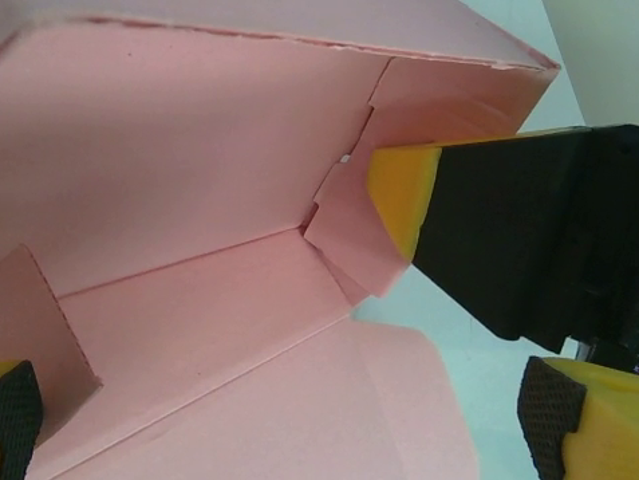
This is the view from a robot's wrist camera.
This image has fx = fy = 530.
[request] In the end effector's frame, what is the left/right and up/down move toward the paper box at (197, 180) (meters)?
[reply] Left 0.022 meters, up 0.011 meters.
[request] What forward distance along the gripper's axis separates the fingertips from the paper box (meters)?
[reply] About 0.062 meters.
